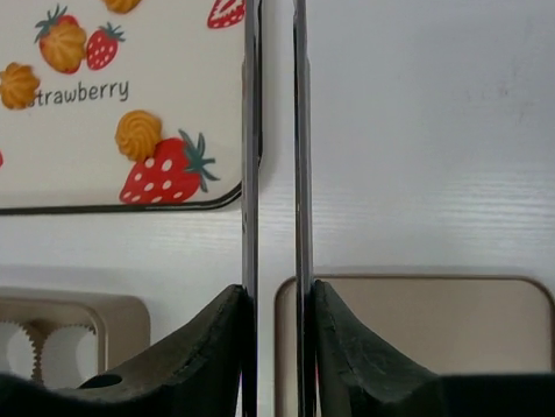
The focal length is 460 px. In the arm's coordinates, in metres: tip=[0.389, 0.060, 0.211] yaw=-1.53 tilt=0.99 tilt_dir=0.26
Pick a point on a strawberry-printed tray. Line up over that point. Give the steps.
Strawberry-printed tray: at (82, 75)
Going straight down, the gripper lands at: (368, 279)
Error right in the picture: about -0.240 m
Error up in the picture: about 0.175 m
Picture right, in the arm's axes = (cos(yaw), sin(yaw)) = (cos(-1.53), sin(-1.53)) = (0.041, -0.999)
Picture up, in the arm's axes = (-sin(yaw), cos(yaw)) = (0.999, 0.041)
Move = error right * picture right + error up * picture up = -0.240 * (0.041, -0.999) + 0.175 * (0.999, 0.041) = (0.165, 0.247) m
Target = tip + move = (0.389, 0.060) + (0.165, 0.247) = (0.554, 0.307) m
Length of the move = sqrt(0.165^2 + 0.247^2) = 0.297 m
Lined up to begin with (within 0.02 m)? 0.297 >= 0.02, so no
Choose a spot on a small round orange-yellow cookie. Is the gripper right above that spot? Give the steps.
Small round orange-yellow cookie: at (18, 89)
Going straight down, the gripper lands at: (368, 279)
Error right in the picture: about -0.302 m
Error up in the picture: about 0.167 m
Picture right, in the arm's axes = (cos(yaw), sin(yaw)) = (cos(-1.53), sin(-1.53)) = (0.041, -0.999)
Picture up, in the arm's axes = (-sin(yaw), cos(yaw)) = (0.999, 0.041)
Move = error right * picture right + error up * picture up = -0.302 * (0.041, -0.999) + 0.167 * (0.999, 0.041) = (0.154, 0.309) m
Target = tip + move = (0.389, 0.060) + (0.154, 0.309) = (0.543, 0.369) m
Length of the move = sqrt(0.154^2 + 0.309^2) = 0.345 m
Lined up (within 0.02 m)? 0.345 >= 0.02, so no
